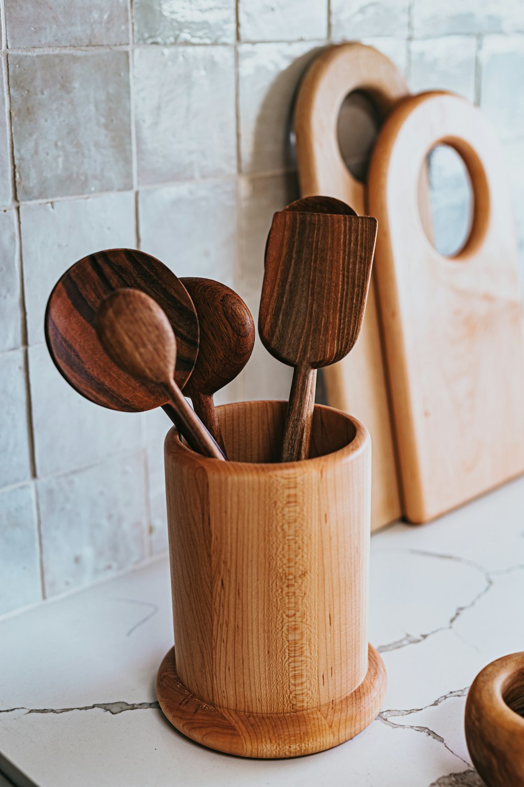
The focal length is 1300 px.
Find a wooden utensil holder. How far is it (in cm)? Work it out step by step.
Position in the image: (270, 587)
Edge pixels: (270, 754), (273, 401)
Size in pixels = √((273 − 270)² + (754 − 401)²) = 353 px
Physical size ≈ 19.1 cm
Distance from the camera = focal length × physical size / size in pixels = 1300 × 19.1 / 353 = 70.3 cm
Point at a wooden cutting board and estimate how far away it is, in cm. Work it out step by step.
Position in the image: (338, 181)
Edge pixels: (334, 47), (377, 527)
Size in pixels = √((377 − 334)² + (527 − 47)²) = 482 px
Physical size ≈ 35.6 cm
Distance from the camera = focal length × physical size / size in pixels = 1300 × 35.6 / 482 = 96.0 cm
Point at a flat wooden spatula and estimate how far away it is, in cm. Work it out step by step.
Position in the image: (313, 300)
Edge pixels: (286, 461), (327, 213)
Size in pixels = √((327 − 286)² + (461 − 213)²) = 251 px
Physical size ≈ 13.9 cm
Distance from the camera = focal length × physical size / size in pixels = 1300 × 13.9 / 251 = 72.0 cm
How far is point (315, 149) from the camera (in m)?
0.933
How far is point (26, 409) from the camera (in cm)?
85.2
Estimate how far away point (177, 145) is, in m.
0.888
